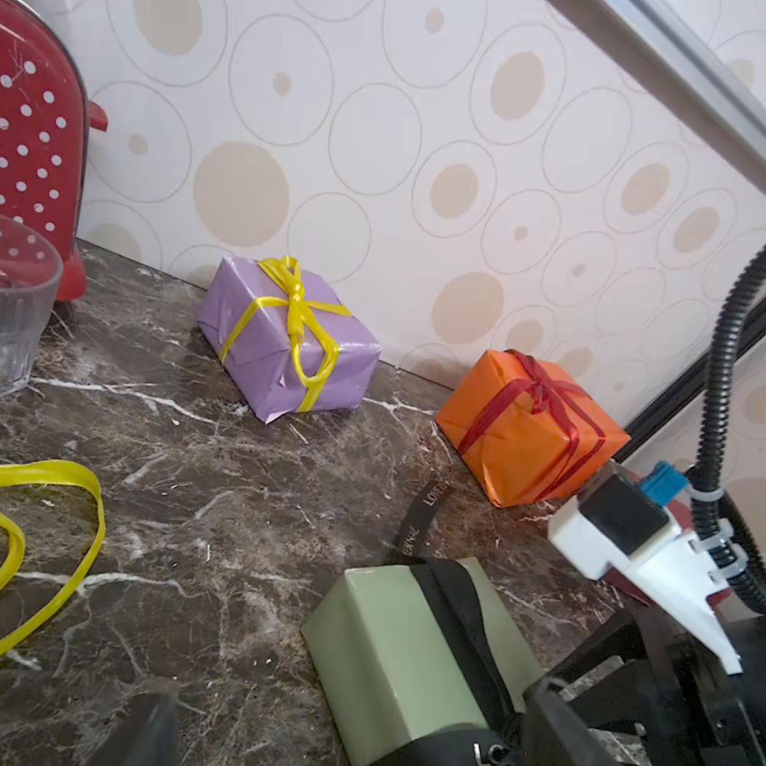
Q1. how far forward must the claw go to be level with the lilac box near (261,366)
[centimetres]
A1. 36.6 cm along the approach axis.

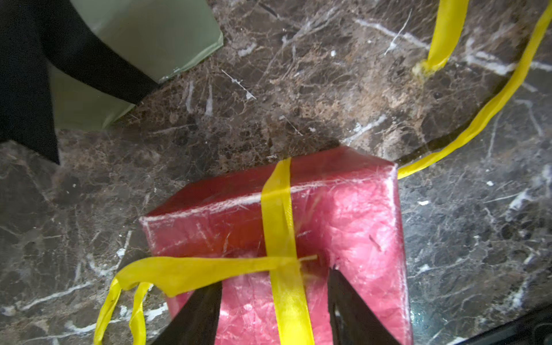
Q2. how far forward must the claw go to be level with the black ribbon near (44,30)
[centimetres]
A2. 4.2 cm along the approach axis.

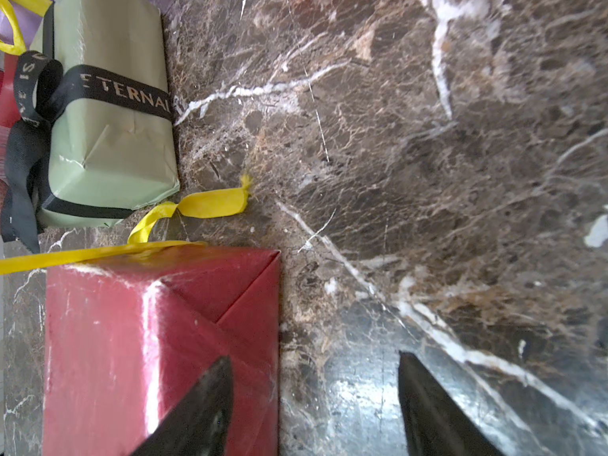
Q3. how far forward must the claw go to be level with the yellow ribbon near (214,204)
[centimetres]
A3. 12.3 cm along the approach axis.

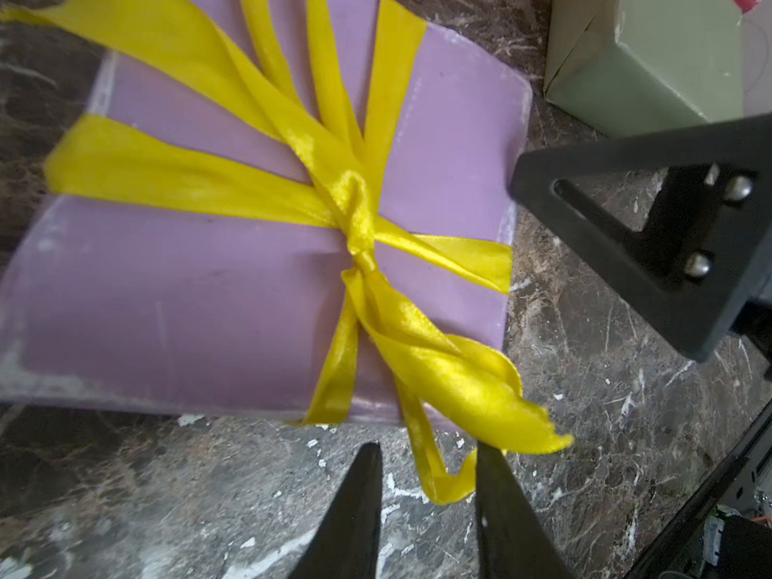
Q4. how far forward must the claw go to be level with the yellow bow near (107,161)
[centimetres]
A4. 1.6 cm along the approach axis.

